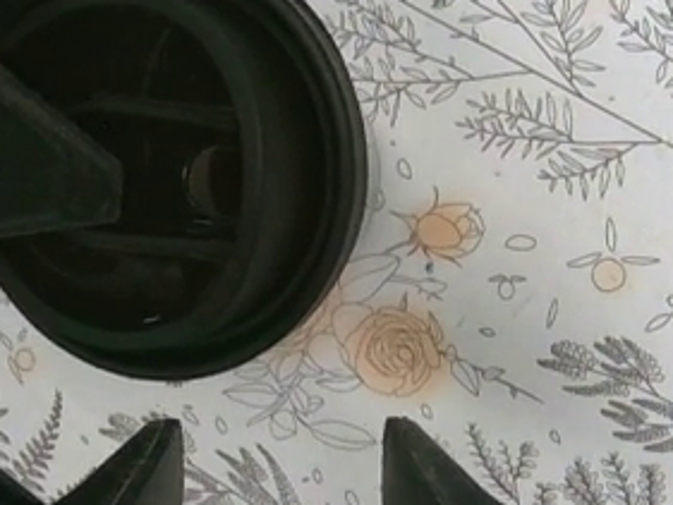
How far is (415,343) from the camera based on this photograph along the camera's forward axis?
11.05 inches

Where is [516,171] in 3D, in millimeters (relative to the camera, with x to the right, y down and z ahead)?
(51, -23, 272)

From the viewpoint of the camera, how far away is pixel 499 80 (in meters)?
0.272

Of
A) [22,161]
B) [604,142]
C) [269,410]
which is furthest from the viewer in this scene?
[269,410]

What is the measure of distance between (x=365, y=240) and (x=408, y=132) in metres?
0.034

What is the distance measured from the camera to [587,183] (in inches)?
10.54

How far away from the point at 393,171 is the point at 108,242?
0.116 m

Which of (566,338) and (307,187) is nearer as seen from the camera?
(307,187)

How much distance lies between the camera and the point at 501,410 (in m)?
0.276

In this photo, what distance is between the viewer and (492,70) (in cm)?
27.2

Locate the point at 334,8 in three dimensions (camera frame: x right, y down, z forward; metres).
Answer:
(-0.001, -0.071, 0.281)

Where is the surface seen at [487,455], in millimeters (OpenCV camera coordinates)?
(44, 60, 277)

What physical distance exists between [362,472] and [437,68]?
12.2 cm

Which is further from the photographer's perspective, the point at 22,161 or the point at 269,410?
the point at 269,410

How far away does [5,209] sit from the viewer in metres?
0.172

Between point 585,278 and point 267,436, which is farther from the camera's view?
point 267,436

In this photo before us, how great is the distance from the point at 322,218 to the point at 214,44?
3.8 centimetres

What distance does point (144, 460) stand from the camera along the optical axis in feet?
0.386

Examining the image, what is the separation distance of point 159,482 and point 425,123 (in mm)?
178

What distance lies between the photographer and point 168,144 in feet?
0.599

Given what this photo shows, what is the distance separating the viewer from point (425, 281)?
0.279 metres

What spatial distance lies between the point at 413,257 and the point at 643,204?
6.5 centimetres

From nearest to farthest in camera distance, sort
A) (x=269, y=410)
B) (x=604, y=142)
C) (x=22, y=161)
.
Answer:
1. (x=22, y=161)
2. (x=604, y=142)
3. (x=269, y=410)
